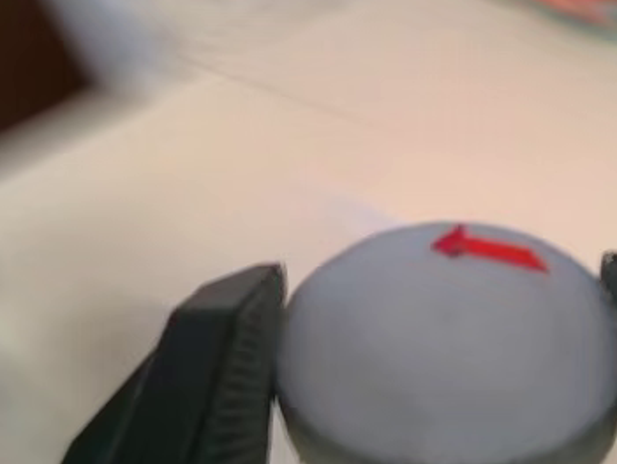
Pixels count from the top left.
**Question:** At which pixel can you see the lid, and how far away, in metres?
**Answer:** [450, 364], 0.082 m

